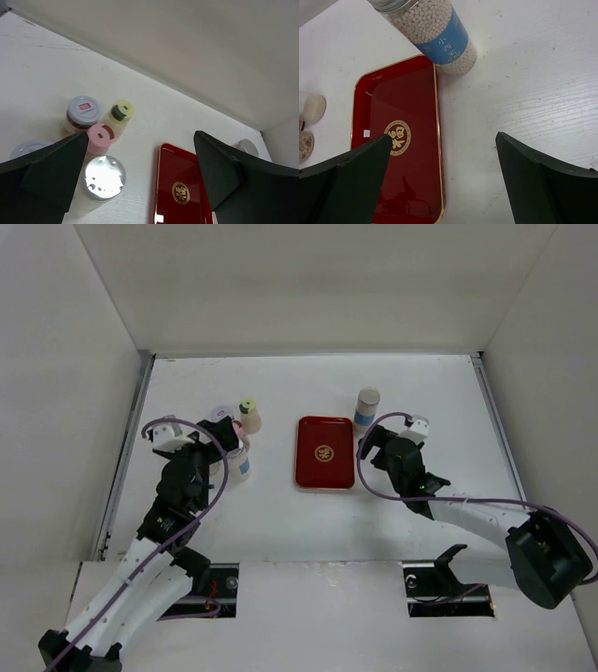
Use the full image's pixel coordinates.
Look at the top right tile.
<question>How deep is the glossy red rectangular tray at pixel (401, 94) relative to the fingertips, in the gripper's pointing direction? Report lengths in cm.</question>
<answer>Approx. 14.0 centimetres.</answer>
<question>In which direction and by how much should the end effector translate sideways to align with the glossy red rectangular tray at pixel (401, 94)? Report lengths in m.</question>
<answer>Around 0.072 metres to the left.</answer>
